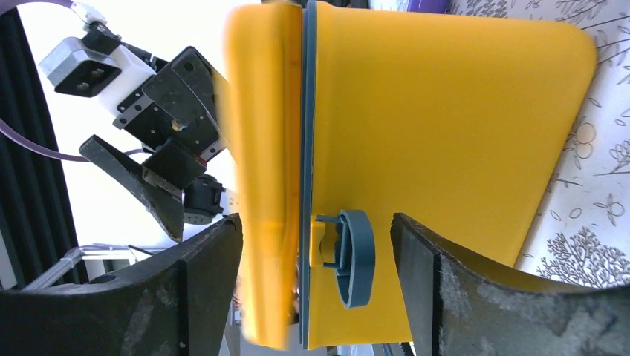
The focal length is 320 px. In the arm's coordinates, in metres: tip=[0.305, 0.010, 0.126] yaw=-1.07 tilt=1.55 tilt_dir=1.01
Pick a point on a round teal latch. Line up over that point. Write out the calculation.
Round teal latch: pixel (353, 266)
Going straight down, the gripper lands at: (570, 220)
Gap right in the picture ≈ 0.010 m (as if seen from straight overhead; perspective puts the point's pixel left of the landing spot)
Gap up in the picture ≈ -0.019 m
Picture right, in the arm's axes = (cos(yaw), sin(yaw)) = (cos(-1.07), sin(-1.07)) = (0.480, -0.877)
Picture up, in the arm's axes = (-sin(yaw), cos(yaw)) = (0.877, 0.480)
Move = gap right × picture right + gap up × picture up = 0.010 × (0.480, -0.877) + (-0.019) × (0.877, 0.480) = (-0.012, -0.018) m
New position = tip + move = (0.305, 0.010) + (-0.012, -0.018) = (0.293, -0.008) m
Distance to move = √((-0.012)² + (-0.018)²) = 0.022 m
Lined up before the move (within 0.02 m)? 0.022 ≥ 0.02, so no
